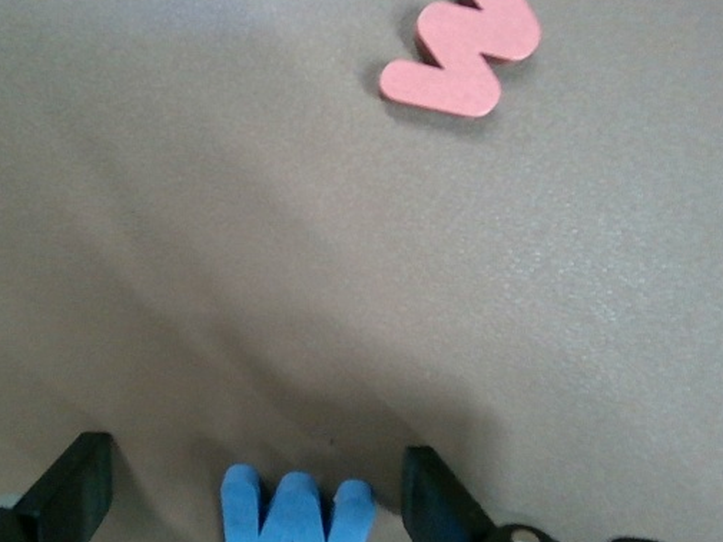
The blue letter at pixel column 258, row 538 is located 1.1 inches from the end effector's fingertips.
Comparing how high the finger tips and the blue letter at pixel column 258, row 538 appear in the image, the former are higher.
